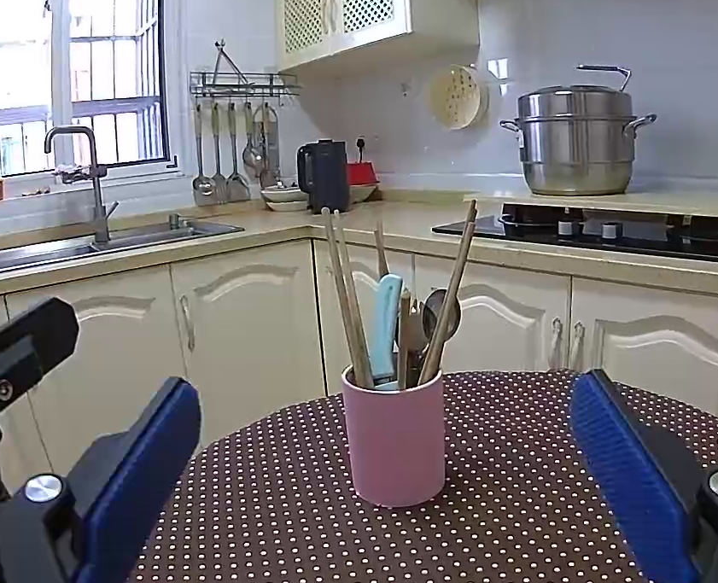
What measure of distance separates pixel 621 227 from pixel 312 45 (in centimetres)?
127.1

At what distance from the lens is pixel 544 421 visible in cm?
50.6

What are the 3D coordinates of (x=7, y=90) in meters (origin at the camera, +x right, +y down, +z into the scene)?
(-1.197, -0.634, 1.385)

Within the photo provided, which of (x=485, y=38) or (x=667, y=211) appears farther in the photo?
(x=485, y=38)

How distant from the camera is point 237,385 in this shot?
1.390 metres

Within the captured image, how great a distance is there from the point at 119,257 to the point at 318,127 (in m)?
1.155

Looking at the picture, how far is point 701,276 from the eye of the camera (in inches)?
27.00

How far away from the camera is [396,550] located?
351 millimetres

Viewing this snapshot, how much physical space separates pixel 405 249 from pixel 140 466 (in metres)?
1.109

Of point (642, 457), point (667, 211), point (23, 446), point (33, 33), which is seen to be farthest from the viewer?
point (33, 33)

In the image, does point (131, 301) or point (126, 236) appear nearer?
point (131, 301)

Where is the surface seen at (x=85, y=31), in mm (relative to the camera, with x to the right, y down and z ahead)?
(-983, -885, 1513)

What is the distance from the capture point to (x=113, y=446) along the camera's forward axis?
9.1 cm

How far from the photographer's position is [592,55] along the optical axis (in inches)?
48.94

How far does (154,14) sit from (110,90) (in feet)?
1.087

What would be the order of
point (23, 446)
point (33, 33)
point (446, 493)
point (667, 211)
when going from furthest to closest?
point (33, 33), point (23, 446), point (667, 211), point (446, 493)

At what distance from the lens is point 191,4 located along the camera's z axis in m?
1.643

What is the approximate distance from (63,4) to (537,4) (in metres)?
1.566

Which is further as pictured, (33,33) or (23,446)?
(33,33)

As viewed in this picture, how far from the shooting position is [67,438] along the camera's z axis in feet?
3.589

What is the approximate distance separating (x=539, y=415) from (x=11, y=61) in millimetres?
1838

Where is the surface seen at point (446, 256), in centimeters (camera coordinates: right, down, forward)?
(18.2, -7.3, 109.4)

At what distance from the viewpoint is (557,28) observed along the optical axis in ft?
4.261
